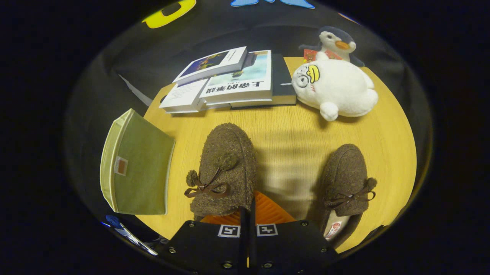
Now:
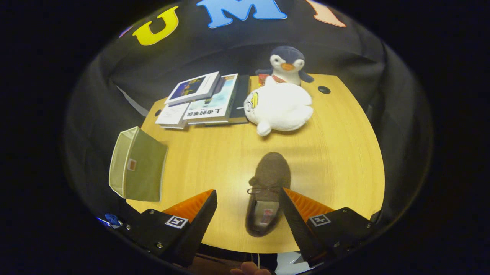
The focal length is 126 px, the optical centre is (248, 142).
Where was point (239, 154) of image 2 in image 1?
[291, 149]
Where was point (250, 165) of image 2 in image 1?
[309, 163]
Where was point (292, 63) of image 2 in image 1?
[347, 42]
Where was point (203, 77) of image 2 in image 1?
[225, 52]
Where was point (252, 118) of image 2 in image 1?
[310, 96]
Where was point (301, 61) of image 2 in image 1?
[354, 43]
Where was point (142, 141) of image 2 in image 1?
[136, 130]
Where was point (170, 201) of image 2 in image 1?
[181, 213]
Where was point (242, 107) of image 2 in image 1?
[288, 83]
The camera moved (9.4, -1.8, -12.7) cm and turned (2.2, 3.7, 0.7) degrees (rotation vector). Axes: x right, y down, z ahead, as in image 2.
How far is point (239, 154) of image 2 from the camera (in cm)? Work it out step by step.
Match in image 1: (291, 149)
Lens distortion: small
Without the rotation = (291, 149) rotated by (-2.2, -3.7, -0.7) degrees = (282, 153)
Shift in x = 282 − 239 = 43 px
Pixels from centre = 282 − 248 = 34 px
Depth = (focal length × move right − pixels from centre × move ahead) / shift = (126 × 9.4 − 34 × (-12.7)) / 43 = (1184.4 − (-431.8)) / 43 = 1616.2 / 43 = 37.6 cm
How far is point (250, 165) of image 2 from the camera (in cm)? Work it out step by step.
Match in image 1: (309, 163)
Lens distortion: too large to triangulate
Depth ≈ 34.1 cm
